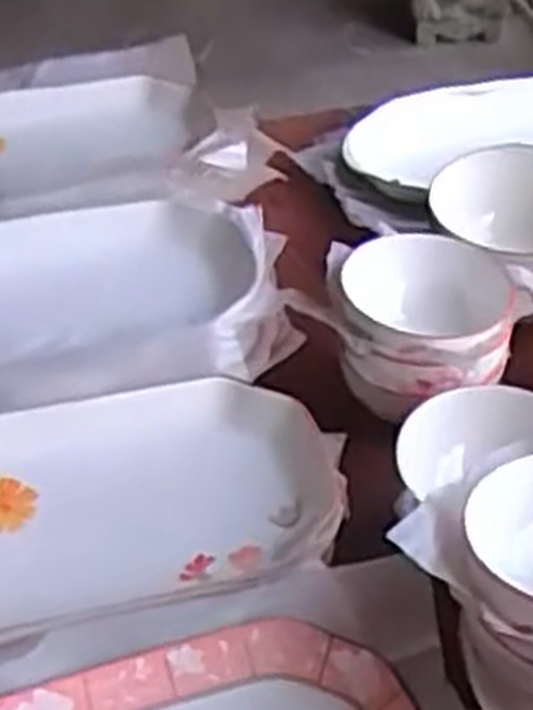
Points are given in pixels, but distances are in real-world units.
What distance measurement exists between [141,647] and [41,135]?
629 mm

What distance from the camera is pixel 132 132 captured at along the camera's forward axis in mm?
1134

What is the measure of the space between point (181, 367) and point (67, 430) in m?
0.088

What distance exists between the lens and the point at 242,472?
2.489 ft

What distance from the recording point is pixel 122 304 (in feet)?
3.031

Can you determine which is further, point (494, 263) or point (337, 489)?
point (494, 263)

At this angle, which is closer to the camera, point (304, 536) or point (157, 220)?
point (304, 536)

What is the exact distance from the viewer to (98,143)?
3.714 ft

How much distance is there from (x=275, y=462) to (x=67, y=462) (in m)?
0.138

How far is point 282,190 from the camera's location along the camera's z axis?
109.4 centimetres

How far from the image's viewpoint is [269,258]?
3.012ft

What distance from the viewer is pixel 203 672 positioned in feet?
2.100

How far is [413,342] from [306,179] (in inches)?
14.99

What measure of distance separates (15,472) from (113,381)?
88mm

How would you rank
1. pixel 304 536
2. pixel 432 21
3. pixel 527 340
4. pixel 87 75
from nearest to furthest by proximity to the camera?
pixel 304 536
pixel 527 340
pixel 87 75
pixel 432 21

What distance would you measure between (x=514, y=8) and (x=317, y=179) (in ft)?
5.832

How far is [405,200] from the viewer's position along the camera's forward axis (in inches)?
42.14

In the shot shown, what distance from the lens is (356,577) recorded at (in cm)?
65.9

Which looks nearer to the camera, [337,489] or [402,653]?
[402,653]

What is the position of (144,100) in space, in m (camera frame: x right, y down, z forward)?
(-0.118, -0.249, 1.124)

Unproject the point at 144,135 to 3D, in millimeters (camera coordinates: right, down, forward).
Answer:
(-119, -217, 1134)

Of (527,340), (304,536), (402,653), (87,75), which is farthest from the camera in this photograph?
(87,75)

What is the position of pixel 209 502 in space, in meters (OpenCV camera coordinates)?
(-0.037, 0.096, 0.744)
